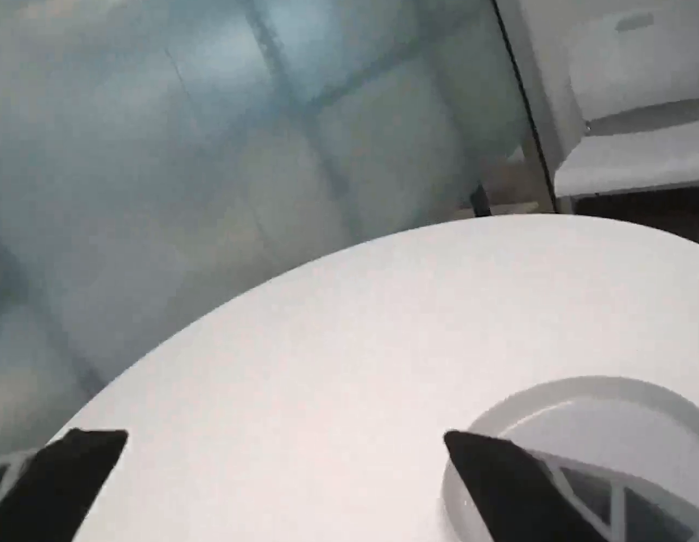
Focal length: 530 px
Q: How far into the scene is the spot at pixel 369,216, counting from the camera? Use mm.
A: 1386 mm.
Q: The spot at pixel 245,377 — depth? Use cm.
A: 66.3 cm.
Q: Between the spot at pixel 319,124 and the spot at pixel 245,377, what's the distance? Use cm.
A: 77.7 cm.
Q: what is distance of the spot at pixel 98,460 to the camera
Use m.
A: 0.093 m.
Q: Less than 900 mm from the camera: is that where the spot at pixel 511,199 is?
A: Nope.
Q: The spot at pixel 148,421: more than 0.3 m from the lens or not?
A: Yep.
